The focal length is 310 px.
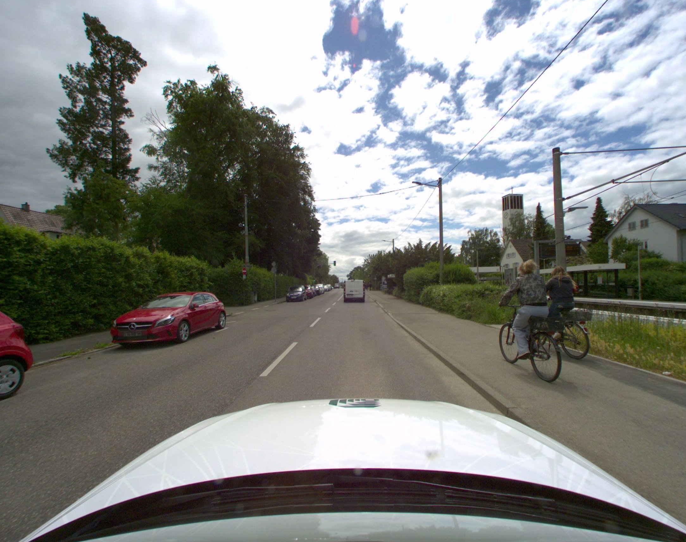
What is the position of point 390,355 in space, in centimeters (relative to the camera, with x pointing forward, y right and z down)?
(653, 103, 180)

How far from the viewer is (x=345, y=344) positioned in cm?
780

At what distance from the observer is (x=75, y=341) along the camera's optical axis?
9.14 meters

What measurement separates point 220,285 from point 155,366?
19.2 meters

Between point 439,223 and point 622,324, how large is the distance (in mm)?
16060

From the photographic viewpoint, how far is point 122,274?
12.0 m

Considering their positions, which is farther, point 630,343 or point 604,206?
point 604,206

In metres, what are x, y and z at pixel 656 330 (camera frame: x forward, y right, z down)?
(6.48, 6.84, 1.29)

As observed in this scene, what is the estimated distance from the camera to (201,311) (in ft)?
32.4

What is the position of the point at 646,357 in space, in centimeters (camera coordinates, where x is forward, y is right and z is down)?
(530, 543, 152)

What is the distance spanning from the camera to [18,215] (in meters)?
40.1

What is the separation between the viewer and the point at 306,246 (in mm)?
52280

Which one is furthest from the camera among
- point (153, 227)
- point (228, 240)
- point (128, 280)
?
point (228, 240)

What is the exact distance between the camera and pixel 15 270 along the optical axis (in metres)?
8.29

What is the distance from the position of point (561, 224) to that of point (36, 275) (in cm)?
1681

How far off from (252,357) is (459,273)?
17.8 metres

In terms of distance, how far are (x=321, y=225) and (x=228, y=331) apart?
48096 millimetres

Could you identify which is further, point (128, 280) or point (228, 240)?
point (228, 240)

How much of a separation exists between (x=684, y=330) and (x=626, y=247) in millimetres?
43659

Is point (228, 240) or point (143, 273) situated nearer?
point (143, 273)

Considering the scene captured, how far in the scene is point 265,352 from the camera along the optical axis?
22.9 feet

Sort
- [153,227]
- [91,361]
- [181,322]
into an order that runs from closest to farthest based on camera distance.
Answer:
[91,361] < [181,322] < [153,227]

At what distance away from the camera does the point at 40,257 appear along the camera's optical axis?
9.39 metres
